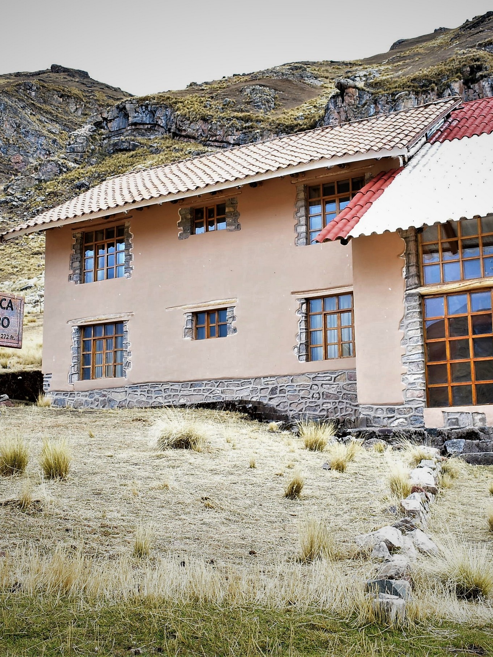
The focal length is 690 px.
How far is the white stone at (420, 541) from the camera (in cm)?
584.8
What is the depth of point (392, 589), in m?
4.371
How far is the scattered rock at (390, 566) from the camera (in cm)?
478.1
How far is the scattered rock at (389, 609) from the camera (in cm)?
414.1
